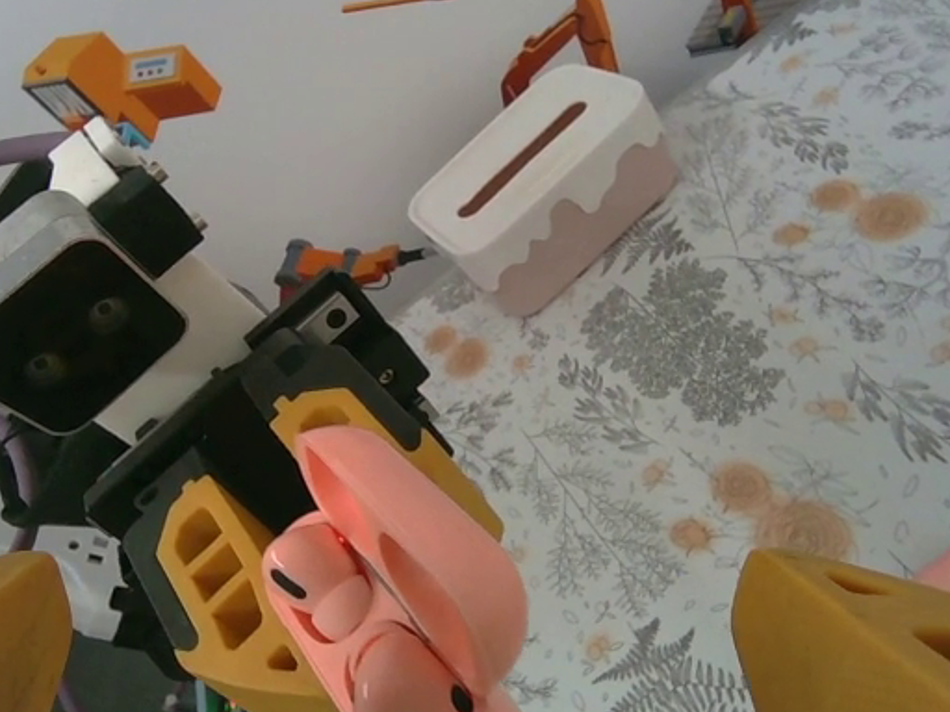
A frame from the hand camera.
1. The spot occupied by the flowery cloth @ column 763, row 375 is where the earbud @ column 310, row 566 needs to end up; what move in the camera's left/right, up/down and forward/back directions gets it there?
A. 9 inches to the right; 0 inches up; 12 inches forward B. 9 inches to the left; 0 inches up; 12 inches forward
A
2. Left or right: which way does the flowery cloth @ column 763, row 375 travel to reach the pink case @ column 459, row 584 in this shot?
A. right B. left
B
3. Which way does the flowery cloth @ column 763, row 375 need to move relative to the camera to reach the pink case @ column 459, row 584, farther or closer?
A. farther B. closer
B
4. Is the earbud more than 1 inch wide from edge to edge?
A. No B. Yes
A
